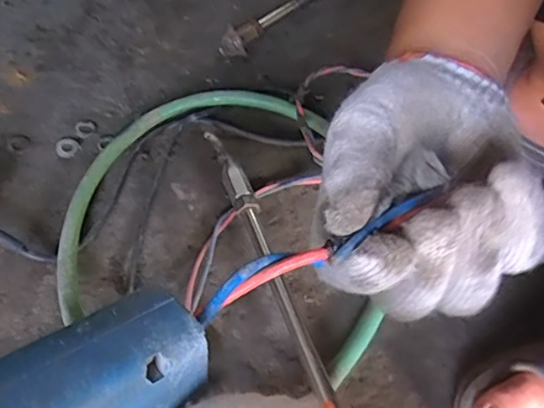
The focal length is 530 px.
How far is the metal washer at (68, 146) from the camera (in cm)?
58.4
